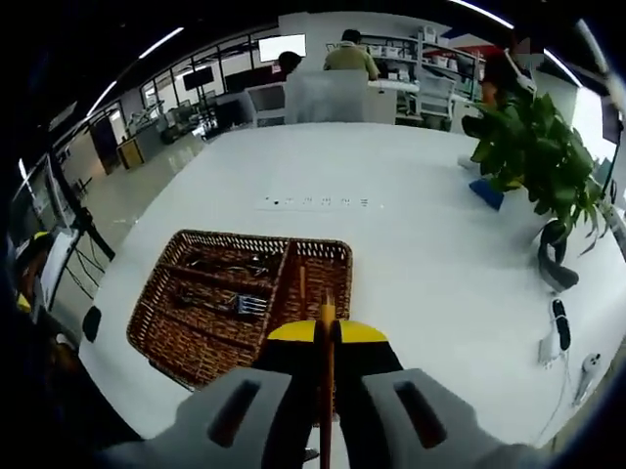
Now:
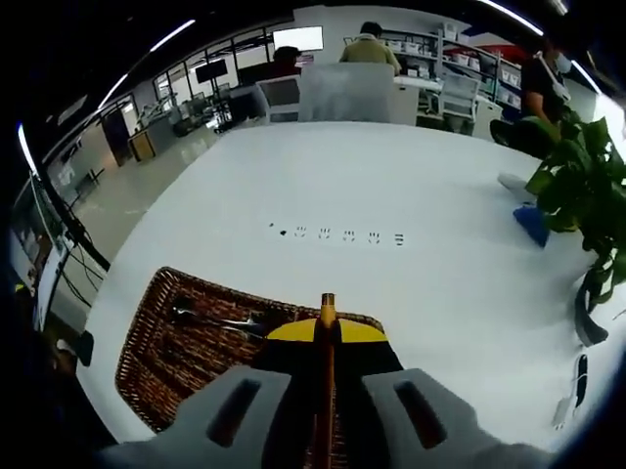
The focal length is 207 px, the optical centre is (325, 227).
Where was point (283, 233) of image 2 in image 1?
[276, 203]
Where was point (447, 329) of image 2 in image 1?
[409, 263]
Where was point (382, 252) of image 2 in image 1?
[354, 212]
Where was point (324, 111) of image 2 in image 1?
[307, 116]
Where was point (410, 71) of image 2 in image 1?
[390, 75]
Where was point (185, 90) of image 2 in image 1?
[171, 98]
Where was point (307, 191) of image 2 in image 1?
[294, 175]
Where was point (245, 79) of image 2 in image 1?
[231, 86]
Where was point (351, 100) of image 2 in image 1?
[331, 103]
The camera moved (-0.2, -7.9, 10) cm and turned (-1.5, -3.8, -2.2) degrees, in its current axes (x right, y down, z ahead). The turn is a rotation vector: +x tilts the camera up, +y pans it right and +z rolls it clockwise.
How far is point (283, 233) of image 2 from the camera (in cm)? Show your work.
In image 1: (276, 203)
Lens distortion: small
With the camera's turn undone = (276, 203) rotated by (1.5, 3.8, 2.2) degrees = (291, 196)
Parallax in y = 196 − 233 = -37 px
Pixels from centre = 196 − 227 = -31 px
Depth = (focal length × move down − pixels from centre × move ahead) / parallax = (207 × (-7.9) − (-31) × 10) / (-37) = (-1635.3 − (-310)) / (-37) = -1325.3 / (-37) = 35.8 cm
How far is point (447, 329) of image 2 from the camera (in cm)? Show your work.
In image 1: (409, 263)
Lens distortion: too large to triangulate
Depth by eye ≈ 21.5 cm
